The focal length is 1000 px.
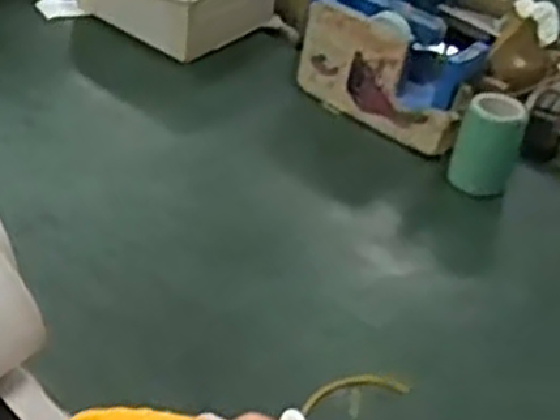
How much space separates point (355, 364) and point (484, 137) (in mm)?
210

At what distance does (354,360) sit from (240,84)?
0.314 meters

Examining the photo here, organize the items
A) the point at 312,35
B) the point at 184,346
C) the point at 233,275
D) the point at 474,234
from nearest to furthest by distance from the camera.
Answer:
the point at 184,346 < the point at 233,275 < the point at 474,234 < the point at 312,35

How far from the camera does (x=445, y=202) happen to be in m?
0.713

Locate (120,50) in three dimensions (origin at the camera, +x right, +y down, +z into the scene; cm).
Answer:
(-13.1, -13.2, 81.8)

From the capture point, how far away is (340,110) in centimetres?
78.5

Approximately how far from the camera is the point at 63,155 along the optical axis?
27.13 inches

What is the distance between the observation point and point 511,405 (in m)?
0.572

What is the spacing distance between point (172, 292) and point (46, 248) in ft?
0.280

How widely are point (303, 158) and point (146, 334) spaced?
0.747 feet

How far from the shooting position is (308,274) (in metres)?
0.630

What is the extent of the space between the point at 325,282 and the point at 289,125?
0.605ft

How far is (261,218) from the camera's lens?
2.175ft

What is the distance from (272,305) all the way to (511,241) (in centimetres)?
17.6

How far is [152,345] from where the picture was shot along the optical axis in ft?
1.816

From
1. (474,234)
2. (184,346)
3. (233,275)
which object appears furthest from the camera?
(474,234)

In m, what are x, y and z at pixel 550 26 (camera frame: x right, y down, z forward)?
(0.220, -0.152, 0.858)

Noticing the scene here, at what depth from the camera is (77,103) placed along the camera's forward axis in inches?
29.22

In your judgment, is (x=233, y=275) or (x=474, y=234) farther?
(x=474, y=234)

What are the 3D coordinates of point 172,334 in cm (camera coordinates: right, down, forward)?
(-6.0, 6.9, 56.3)

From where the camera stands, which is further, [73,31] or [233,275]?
[73,31]

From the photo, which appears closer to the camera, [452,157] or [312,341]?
[312,341]

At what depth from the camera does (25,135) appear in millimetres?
701
